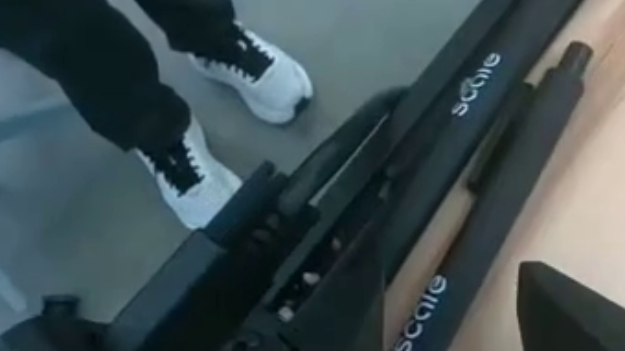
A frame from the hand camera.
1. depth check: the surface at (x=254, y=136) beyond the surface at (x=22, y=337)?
yes
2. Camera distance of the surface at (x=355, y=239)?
about 13.3cm
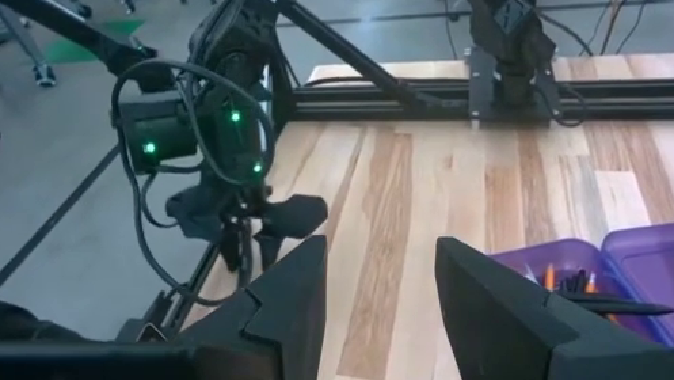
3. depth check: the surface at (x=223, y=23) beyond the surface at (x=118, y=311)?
no
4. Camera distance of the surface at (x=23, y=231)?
about 202.5cm
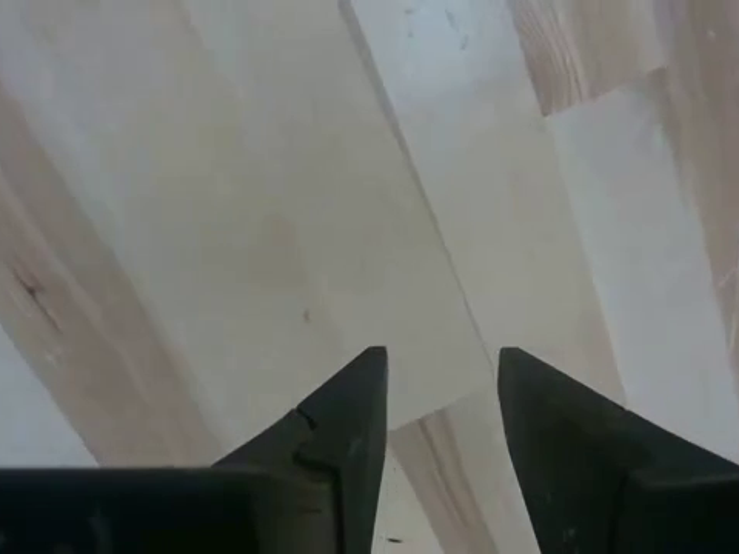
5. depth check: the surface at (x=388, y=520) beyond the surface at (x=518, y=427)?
yes
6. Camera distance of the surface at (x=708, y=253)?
about 17.3cm
